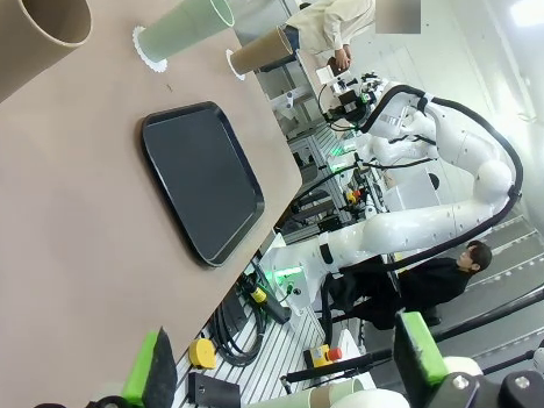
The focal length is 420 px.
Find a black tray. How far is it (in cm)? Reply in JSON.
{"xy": [198, 162], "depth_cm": 73.7}
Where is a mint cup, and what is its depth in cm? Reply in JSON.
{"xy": [204, 15], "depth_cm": 67.8}
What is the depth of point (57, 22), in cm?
32.6
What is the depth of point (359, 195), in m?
2.880
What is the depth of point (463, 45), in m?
4.768
